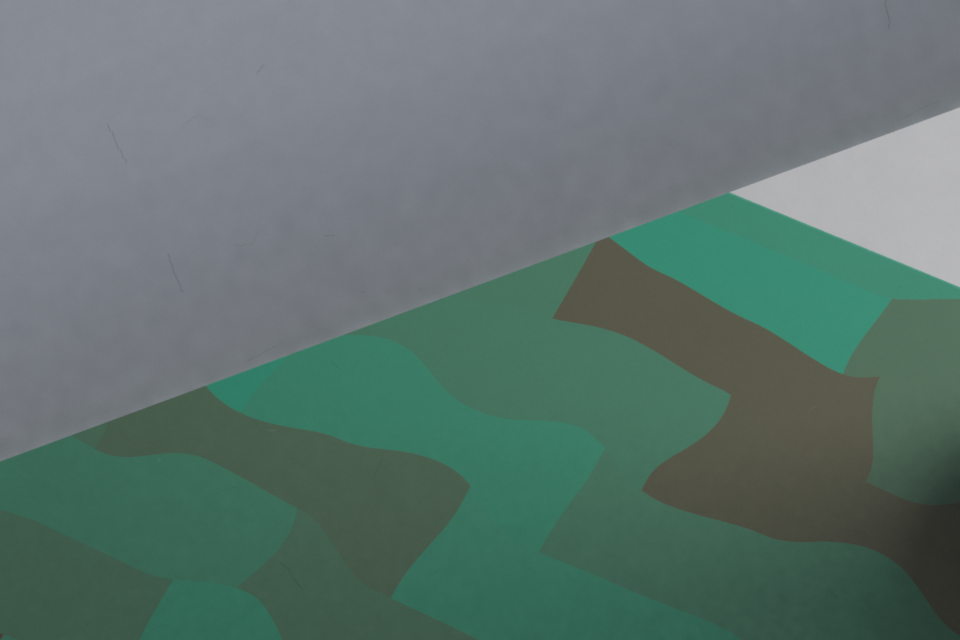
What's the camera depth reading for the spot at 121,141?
roughly 8.3 inches
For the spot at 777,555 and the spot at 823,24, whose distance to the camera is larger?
the spot at 777,555
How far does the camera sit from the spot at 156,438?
roughly 24.4 inches
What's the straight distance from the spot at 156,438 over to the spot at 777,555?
roughly 8.5 inches
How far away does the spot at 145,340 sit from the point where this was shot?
roughly 8.8 inches
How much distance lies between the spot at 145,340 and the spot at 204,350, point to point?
roughly 0.3 inches
